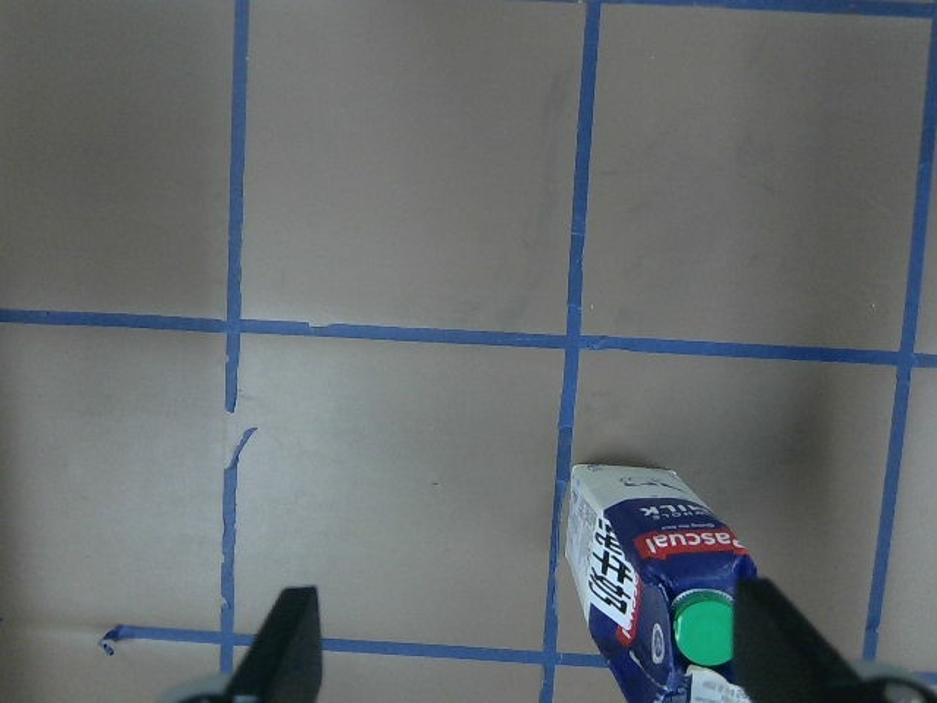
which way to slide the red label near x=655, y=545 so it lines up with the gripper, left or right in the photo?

Left.

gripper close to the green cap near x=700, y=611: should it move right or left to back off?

Left.

